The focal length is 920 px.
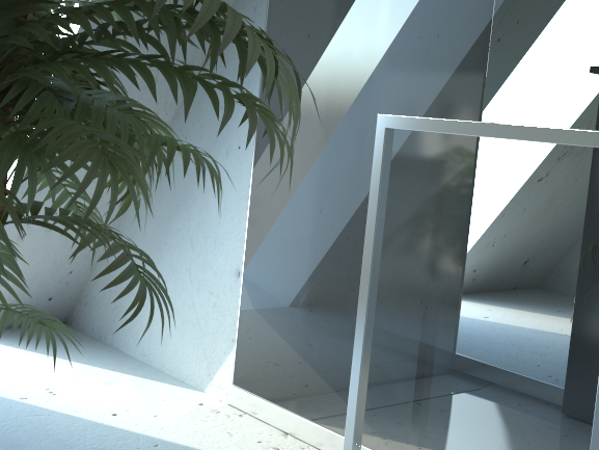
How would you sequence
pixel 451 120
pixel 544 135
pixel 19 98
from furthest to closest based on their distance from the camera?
pixel 451 120
pixel 544 135
pixel 19 98

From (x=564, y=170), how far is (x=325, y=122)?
2.33 feet

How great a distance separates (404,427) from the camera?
217cm

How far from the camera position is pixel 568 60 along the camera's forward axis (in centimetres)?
184

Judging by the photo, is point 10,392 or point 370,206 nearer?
point 370,206

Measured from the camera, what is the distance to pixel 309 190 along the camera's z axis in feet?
7.93

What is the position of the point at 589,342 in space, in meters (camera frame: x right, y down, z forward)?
(0.56, 0.23, 1.82)

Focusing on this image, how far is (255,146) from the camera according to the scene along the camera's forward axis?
8.48 ft

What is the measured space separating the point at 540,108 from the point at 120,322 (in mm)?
1746

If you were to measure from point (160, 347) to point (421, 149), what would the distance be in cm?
123

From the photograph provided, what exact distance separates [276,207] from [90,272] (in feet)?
3.41

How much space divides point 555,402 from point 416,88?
0.76m

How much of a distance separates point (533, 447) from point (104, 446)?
1.01 m

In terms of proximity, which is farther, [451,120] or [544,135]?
[451,120]

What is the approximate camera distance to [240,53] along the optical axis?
985 millimetres

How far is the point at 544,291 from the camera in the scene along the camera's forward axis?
74.5 inches

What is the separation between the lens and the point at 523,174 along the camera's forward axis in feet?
6.32

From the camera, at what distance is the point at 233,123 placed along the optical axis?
2.66m

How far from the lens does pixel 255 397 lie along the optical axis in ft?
8.45

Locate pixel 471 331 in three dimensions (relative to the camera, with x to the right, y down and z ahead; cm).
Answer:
(37, 23, 203)

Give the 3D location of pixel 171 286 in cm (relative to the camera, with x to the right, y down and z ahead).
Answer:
(-40, 19, 290)

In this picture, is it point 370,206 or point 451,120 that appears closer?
point 451,120

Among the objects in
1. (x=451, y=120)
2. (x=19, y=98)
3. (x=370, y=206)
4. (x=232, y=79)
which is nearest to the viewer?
(x=19, y=98)
